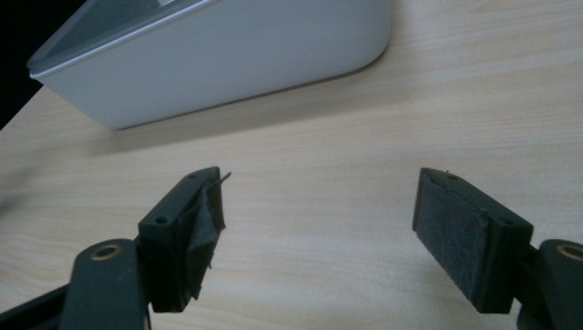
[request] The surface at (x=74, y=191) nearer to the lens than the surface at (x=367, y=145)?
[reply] no
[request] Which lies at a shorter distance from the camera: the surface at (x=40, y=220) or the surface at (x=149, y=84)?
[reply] The surface at (x=149, y=84).
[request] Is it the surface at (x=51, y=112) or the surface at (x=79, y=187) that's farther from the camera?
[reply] The surface at (x=51, y=112) is more distant.
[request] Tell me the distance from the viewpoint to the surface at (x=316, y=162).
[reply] The surface at (x=316, y=162) sits about 17.9 cm away.
